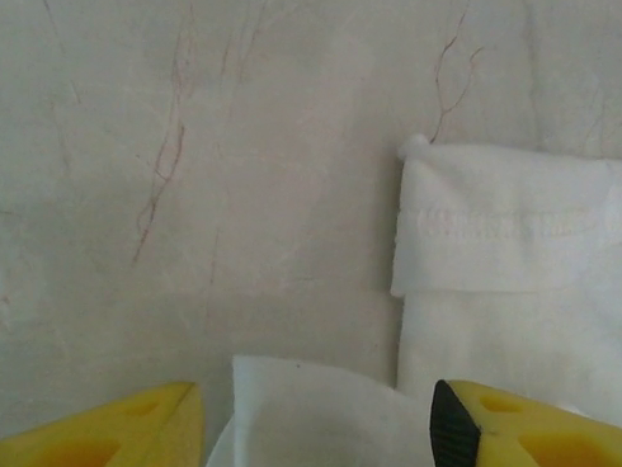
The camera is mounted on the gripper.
Judging by depth only, is the fabric near <546, 283> nearer to the viewer than the spot at <1, 36>? Answer yes or no.
no
Report the point-to-point distance between the double-stitched hem near <508, 221> and the fabric near <546, 283>. Use centimetres. Round it. Reply in plain English.
2 cm
Depth ordering question: the spot at <187, 241> in front of the spot at <512, 113> relative to the camera? Answer yes or no.
yes
